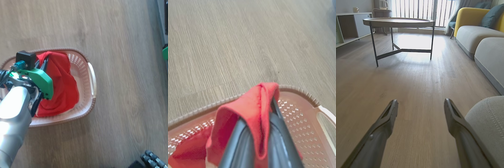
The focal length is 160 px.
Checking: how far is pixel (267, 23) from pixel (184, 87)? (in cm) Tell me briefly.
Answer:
Around 30.5 cm, point to point.
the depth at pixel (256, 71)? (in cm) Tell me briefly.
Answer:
Roughly 42.1 cm.
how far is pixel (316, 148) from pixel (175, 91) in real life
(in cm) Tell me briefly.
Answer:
About 33.0 cm apart.
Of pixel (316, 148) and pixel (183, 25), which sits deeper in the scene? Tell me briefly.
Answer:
That would be pixel (183, 25).
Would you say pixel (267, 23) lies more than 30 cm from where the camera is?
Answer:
yes
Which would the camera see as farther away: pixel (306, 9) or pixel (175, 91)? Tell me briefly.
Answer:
Pixel (306, 9), it's more distant.
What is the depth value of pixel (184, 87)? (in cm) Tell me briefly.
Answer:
Approximately 38.7 cm.
